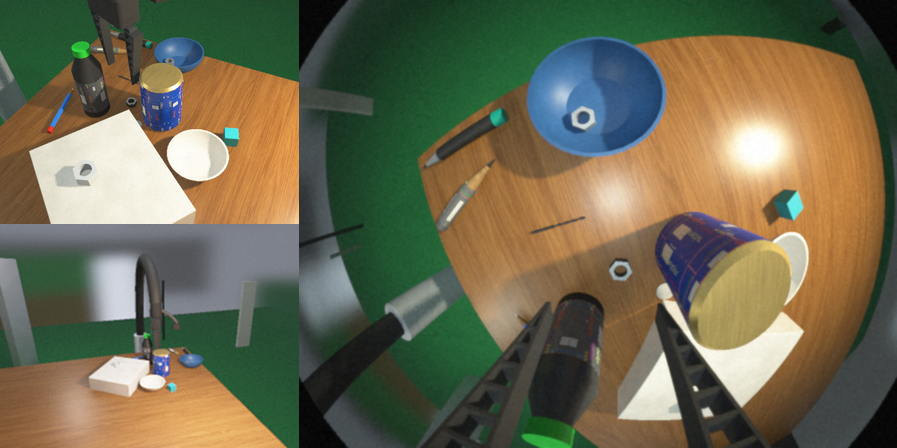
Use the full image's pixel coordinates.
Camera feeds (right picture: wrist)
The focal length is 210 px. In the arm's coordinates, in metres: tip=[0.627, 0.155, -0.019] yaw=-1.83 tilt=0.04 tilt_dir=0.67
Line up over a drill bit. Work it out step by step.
Drill bit: pixel (557, 225)
Going straight down, the gripper lands at: (607, 268)
Gap right in the image ≈ -0.049 m
Gap up in the image ≈ 0.043 m
Image right, in the arm's axes = (cos(yaw), sin(yaw)) = (cos(-1.83), sin(-1.83)) = (-0.256, -0.967)
Image up, in the arm's axes = (-sin(yaw), cos(yaw)) = (0.967, -0.256)
Move = gap right × image right + gap up × image up = -0.049 × (-0.256, -0.967) + 0.043 × (0.967, -0.256) = (0.054, 0.036) m
New position = tip + move = (0.627, 0.155) + (0.054, 0.036) = (0.681, 0.191) m
Length of the move = √(0.054² + 0.036²) = 0.065 m
Lined up before the move (within 0.02 m)? 0.065 ≥ 0.02, so no
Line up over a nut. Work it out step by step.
Nut: pixel (620, 275)
Going straight down, the gripper lands at: (607, 268)
Gap right in the image ≈ 0.012 m
Gap up in the image ≈ -0.006 m
Image right, in the arm's axes = (cos(yaw), sin(yaw)) = (cos(-1.83), sin(-1.83)) = (-0.256, -0.967)
Image up, in the arm's axes = (-sin(yaw), cos(yaw)) = (0.967, -0.256)
Move = gap right × image right + gap up × image up = 0.012 × (-0.256, -0.967) + (-0.006) × (0.967, -0.256) = (-0.009, -0.010) m
New position = tip + move = (0.627, 0.155) + (-0.009, -0.010) = (0.618, 0.145) m
Length of the move = √((-0.009)² + (-0.010)²) = 0.013 m
Lined up before the move (within 0.02 m)? 0.013 < 0.02, so yes
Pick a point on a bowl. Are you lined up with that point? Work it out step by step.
Bowl: pixel (600, 88)
Going straight down, the gripper lands at: (607, 268)
Gap right in the image ≈ -0.008 m
Gap up in the image ≈ 0.175 m
Image right, in the arm's axes = (cos(yaw), sin(yaw)) = (cos(-1.83), sin(-1.83)) = (-0.256, -0.967)
Image up, in the arm's axes = (-sin(yaw), cos(yaw)) = (0.967, -0.256)
Move = gap right × image right + gap up × image up = -0.008 × (-0.256, -0.967) + 0.175 × (0.967, -0.256) = (0.171, -0.037) m
New position = tip + move = (0.627, 0.155) + (0.171, -0.037) = (0.798, 0.118) m
Length of the move = √(0.171² + (-0.037)²) = 0.175 m
Lined up (within 0.02 m)? 0.175 ≥ 0.02, so no
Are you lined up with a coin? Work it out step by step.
Coin: pixel (664, 291)
Going straight down, the gripper lands at: (607, 268)
Gap right in the image ≈ 0.060 m
Gap up in the image ≈ -0.027 m
Image right, in the arm's axes = (cos(yaw), sin(yaw)) = (cos(-1.83), sin(-1.83)) = (-0.256, -0.967)
Image up, in the arm's axes = (-sin(yaw), cos(yaw)) = (0.967, -0.256)
Move = gap right × image right + gap up × image up = 0.060 × (-0.256, -0.967) + (-0.027) × (0.967, -0.256) = (-0.041, -0.051) m
New position = tip + move = (0.627, 0.155) + (-0.041, -0.051) = (0.586, 0.104) m
Length of the move = √((-0.041)² + (-0.051)²) = 0.065 m
Lined up (within 0.02 m)? 0.065 ≥ 0.02, so no
